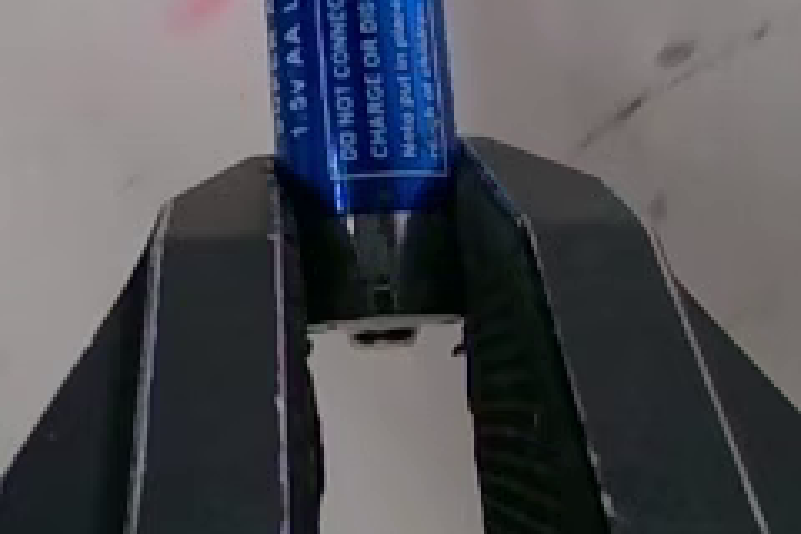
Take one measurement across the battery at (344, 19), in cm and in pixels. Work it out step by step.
Physical size ≈ 1.3 cm
Endpoints: (270, 25), (439, 12)
Apparent size = sqrt((439 - 270)^2 + (25 - 12)^2) = 169 px
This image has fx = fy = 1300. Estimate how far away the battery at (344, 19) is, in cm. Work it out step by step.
Depth = focal length * physical size / apparent size = 1300 * 1.3 / 169 = 10.0 cm
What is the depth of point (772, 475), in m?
0.063
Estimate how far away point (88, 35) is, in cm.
14.0
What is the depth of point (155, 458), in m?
0.064
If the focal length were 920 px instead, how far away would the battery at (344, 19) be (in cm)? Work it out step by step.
Depth = focal length * physical size / apparent size = 920 * 1.3 / 169 = 7.1 cm
